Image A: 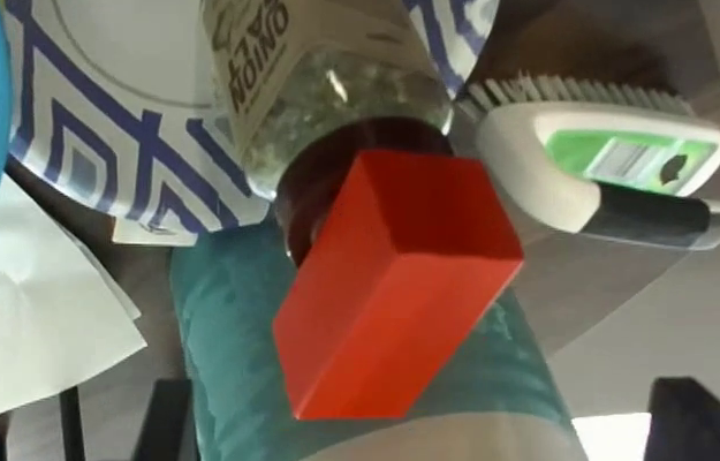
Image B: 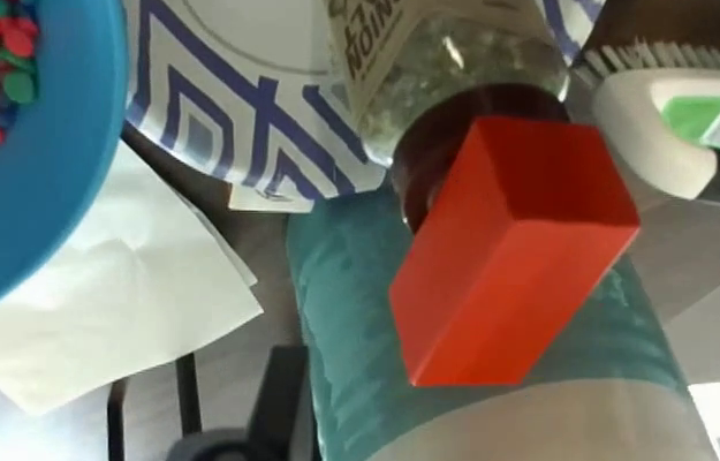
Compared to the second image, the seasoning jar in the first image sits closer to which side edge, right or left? left
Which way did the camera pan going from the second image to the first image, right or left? right
